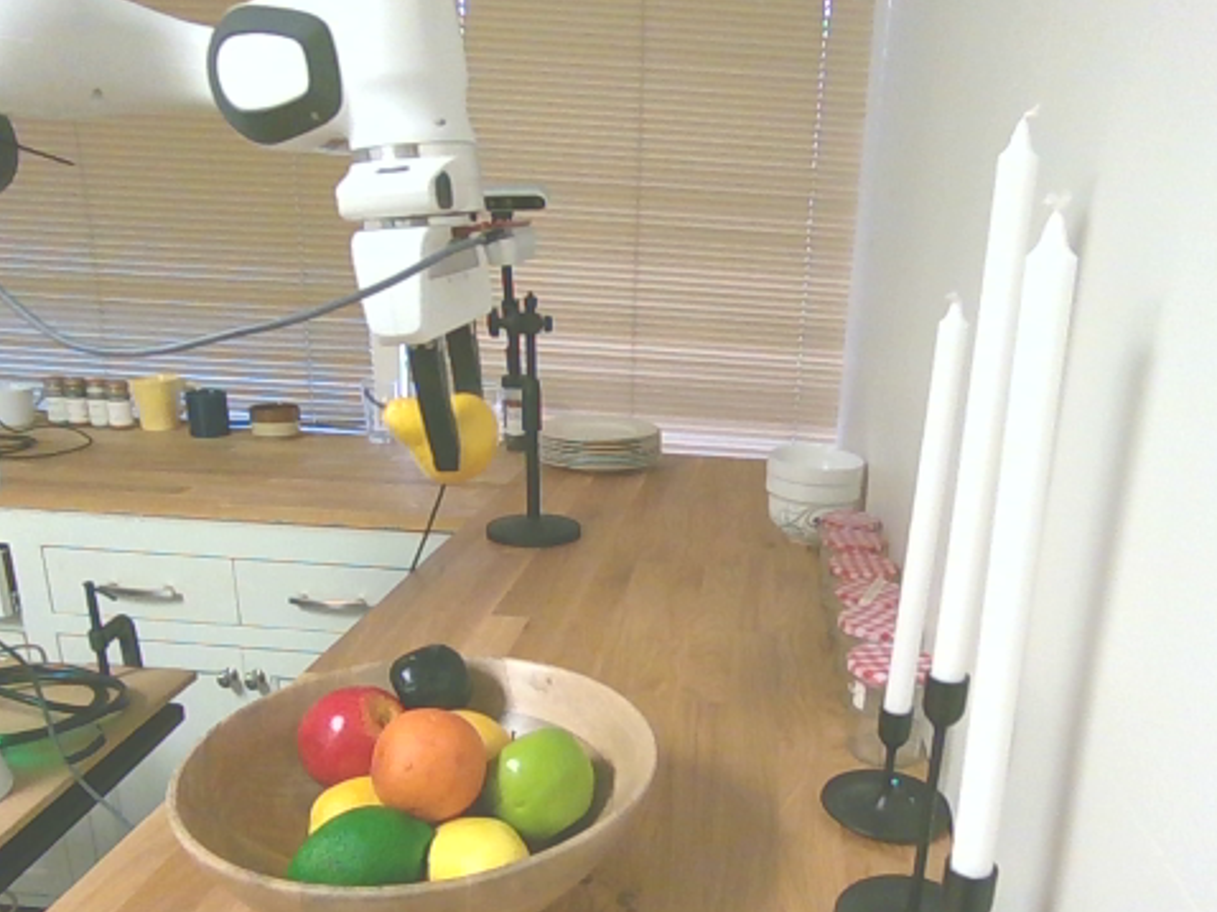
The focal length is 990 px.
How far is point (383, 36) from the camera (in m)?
0.64
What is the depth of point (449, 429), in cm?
72.3
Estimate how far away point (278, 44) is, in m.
0.64
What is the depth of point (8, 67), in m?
0.71
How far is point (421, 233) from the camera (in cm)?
63.5
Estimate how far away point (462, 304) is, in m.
0.73
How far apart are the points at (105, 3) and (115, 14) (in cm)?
0.8
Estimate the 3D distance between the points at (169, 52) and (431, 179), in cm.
31.5
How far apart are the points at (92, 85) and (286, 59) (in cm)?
21.6
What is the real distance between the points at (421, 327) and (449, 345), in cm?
13.0
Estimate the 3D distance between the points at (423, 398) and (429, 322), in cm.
6.8
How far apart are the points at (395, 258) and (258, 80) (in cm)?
16.0
